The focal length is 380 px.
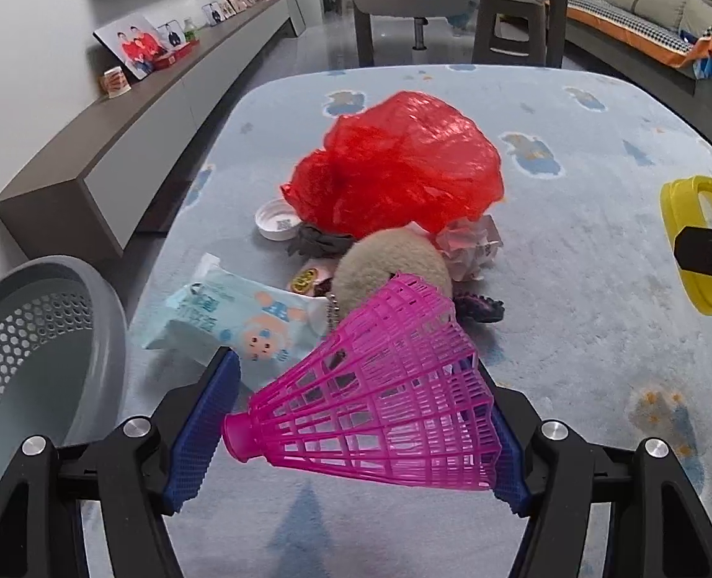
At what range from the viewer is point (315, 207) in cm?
24.0

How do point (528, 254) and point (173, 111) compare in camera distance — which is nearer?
point (528, 254)

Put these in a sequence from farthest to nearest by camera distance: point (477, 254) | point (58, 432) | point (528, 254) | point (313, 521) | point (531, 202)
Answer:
1. point (58, 432)
2. point (531, 202)
3. point (528, 254)
4. point (477, 254)
5. point (313, 521)

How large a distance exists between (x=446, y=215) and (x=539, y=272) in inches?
3.06

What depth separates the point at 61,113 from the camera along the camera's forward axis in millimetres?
729

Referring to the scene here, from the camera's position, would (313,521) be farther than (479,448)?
Yes

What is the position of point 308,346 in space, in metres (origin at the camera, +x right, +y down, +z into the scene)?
(-0.024, 0.029, 0.190)

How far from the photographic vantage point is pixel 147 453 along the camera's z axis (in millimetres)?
68

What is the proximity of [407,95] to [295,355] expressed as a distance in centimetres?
15.1

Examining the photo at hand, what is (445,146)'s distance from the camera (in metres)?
0.184

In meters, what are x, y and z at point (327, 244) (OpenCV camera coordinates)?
(-0.017, -0.026, 0.223)

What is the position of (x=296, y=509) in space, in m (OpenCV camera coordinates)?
(-0.027, 0.106, 0.158)

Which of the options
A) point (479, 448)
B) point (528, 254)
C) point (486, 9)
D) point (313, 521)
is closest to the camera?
point (479, 448)

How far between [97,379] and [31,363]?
235 millimetres

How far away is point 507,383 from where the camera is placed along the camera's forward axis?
192 millimetres

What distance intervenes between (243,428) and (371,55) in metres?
1.339

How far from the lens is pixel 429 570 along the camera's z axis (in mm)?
134

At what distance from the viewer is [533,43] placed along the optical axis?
1.181 meters

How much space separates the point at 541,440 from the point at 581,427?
13.0 centimetres

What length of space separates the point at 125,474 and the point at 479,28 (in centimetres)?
169.7

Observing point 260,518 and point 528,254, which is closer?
point 260,518

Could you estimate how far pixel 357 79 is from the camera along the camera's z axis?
0.491 metres

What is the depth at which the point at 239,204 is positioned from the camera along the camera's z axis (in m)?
0.315
